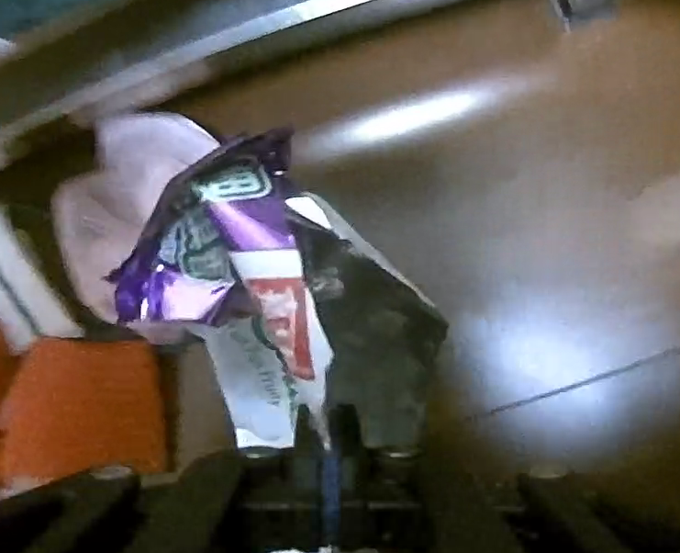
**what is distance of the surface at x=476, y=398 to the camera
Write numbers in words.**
Thirty-eight centimetres

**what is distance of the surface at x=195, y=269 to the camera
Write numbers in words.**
Fifteen centimetres

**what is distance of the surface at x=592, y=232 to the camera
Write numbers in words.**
Thirty-seven centimetres

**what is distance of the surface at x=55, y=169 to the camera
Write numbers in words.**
Forty-two centimetres

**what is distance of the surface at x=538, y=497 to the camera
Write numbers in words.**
Eight centimetres

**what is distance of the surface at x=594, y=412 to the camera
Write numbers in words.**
Thirty-six centimetres

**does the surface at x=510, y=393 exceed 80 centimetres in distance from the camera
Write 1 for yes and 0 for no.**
0

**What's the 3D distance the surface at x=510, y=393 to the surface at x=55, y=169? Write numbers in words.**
Thirty-two centimetres

